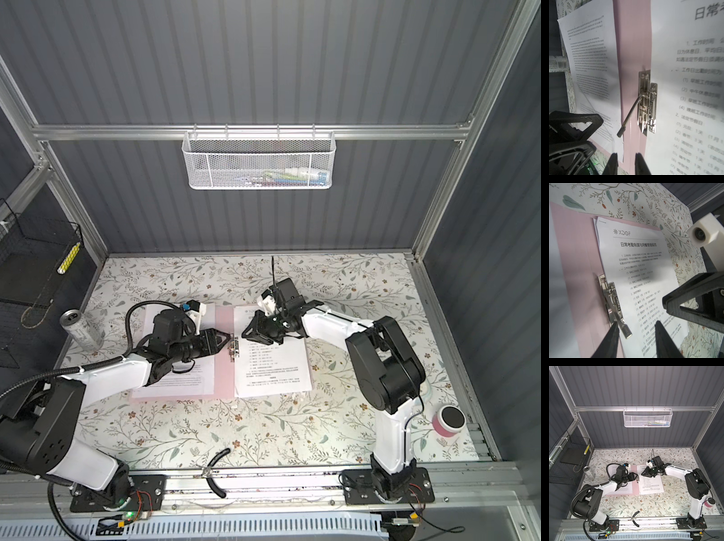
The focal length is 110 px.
- how much further does the gripper need to advance to be level with the English-text sheet @ (594, 59)
[cm]
- Estimated 19.8 centimeters.
- Lining up with the metal clip @ (648, 105) — what's the left/right and up/down move for the gripper, in cm?
- Shift 3.3 centimeters to the right and 0.6 centimeters up.
- Given the gripper's current pointing direction, how far ahead of the fingertips is the metal clip @ (648, 105), in cm?
- About 7.2 centimeters, forward only.
- so is the English-text sheet @ (594, 59) left of the tool tip or what
- yes
